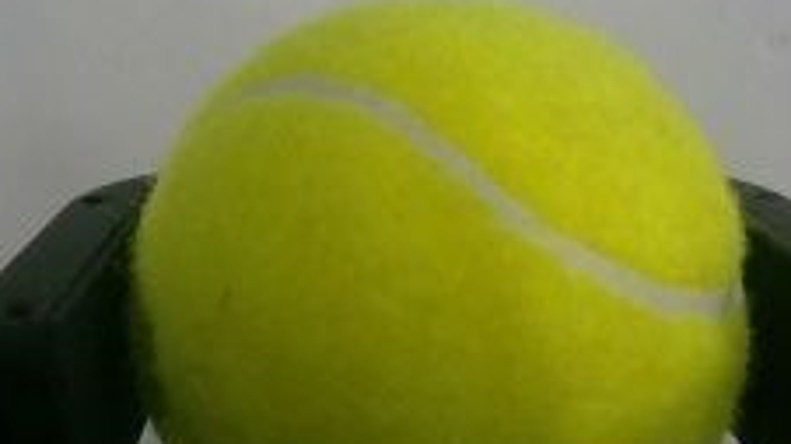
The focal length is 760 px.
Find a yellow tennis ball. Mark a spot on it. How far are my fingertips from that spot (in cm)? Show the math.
Where the fingertips would meet: at (426, 285), depth: about 11.2 cm
Yellow tennis ball: at (442, 232), depth: about 6.5 cm
Forward = object depth - fingertip depth = 6.5 - 11.2 = -4.7 cm
Right of the fingertips: about -0.2 cm
Down from the fingertips: about -0.7 cm
Total distance = sqrt(forward^2 + right^2 + down^2) = sqrt((-4.7)^2 + (-0.2)^2 + (-0.7)^2) = 4.8 cm
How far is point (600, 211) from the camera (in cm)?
6.7
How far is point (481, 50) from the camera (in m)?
0.07
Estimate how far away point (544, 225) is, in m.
0.07
